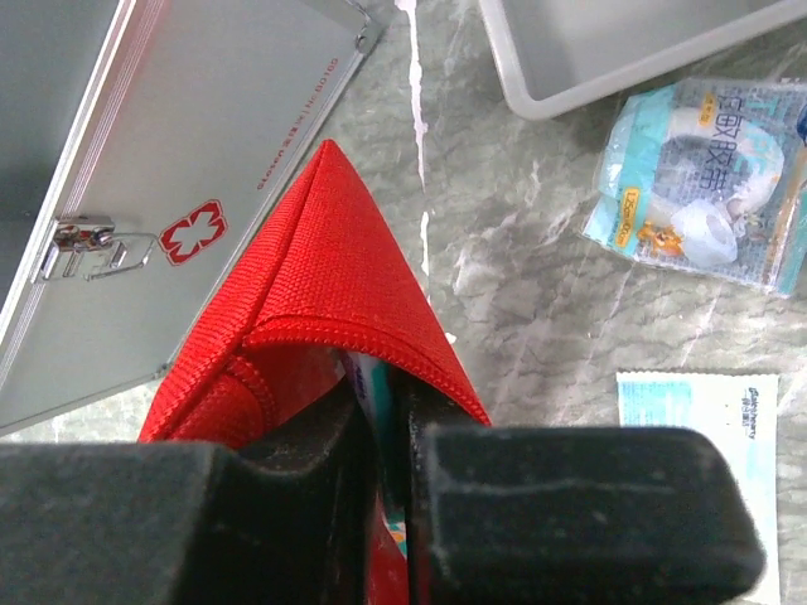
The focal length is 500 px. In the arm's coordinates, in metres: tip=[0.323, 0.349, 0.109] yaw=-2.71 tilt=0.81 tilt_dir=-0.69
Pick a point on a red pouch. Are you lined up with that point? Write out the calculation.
Red pouch: at (323, 282)
Where the gripper would land if lowered straight down: (491, 303)
Gap right in the picture ~ 0.007 m (measured parallel to the ground, though from here the point appears left of the landing spot)
Gap up in the picture ~ 0.028 m
Picture right, in the arm's axes = (cos(yaw), sin(yaw)) = (cos(-2.71), sin(-2.71)) = (-0.908, -0.418)
Picture up, in the arm's axes = (-sin(yaw), cos(yaw)) = (0.418, -0.908)
Move = gap right * picture right + gap up * picture up = 0.007 * (-0.908, -0.418) + 0.028 * (0.418, -0.908) = (0.005, -0.028) m
Goal = tip + move = (0.323, 0.349) + (0.005, -0.028) = (0.328, 0.321) m
Distance to move = sqrt(0.005**2 + (-0.028)**2) = 0.028 m
Lined up (within 0.02 m)? 0.028 >= 0.02, so no
